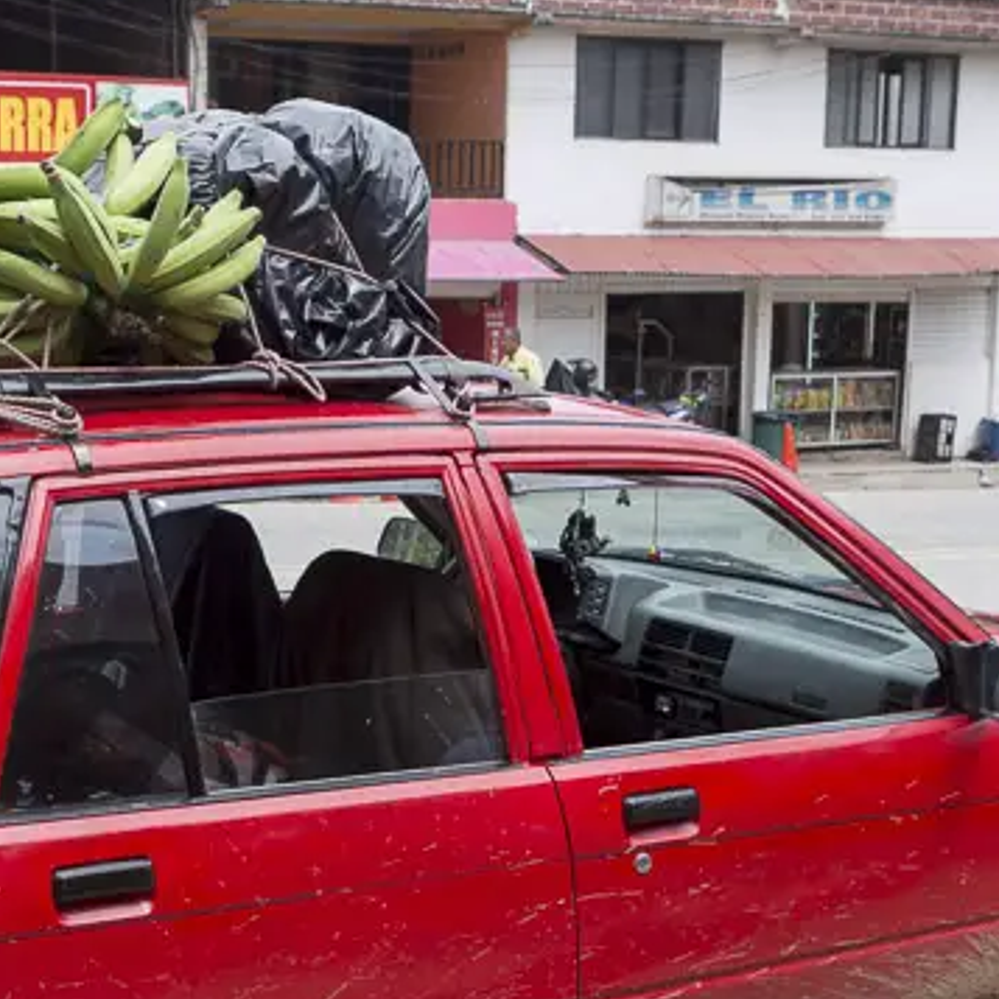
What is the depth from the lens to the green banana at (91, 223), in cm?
353.4
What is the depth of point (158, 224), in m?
3.568
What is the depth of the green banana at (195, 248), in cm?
364.1
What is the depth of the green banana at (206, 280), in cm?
361.3
